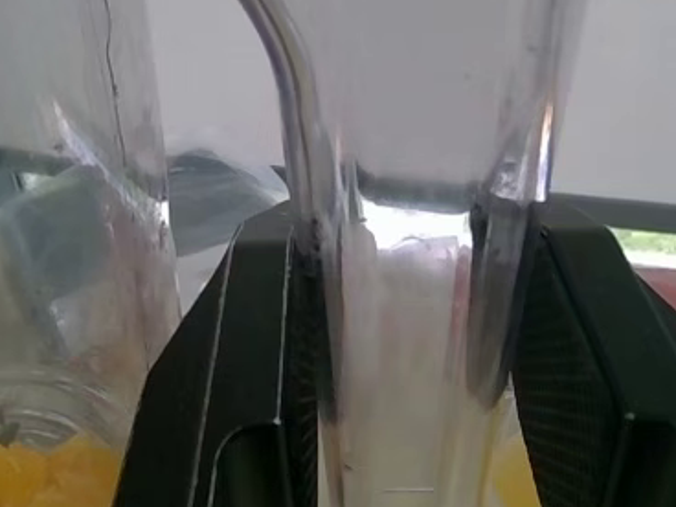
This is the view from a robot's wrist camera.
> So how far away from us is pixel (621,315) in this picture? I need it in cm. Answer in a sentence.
That's 6.9cm.
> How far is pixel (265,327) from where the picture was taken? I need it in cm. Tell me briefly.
Close to 6.8cm.
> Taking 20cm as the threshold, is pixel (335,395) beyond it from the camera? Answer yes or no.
no
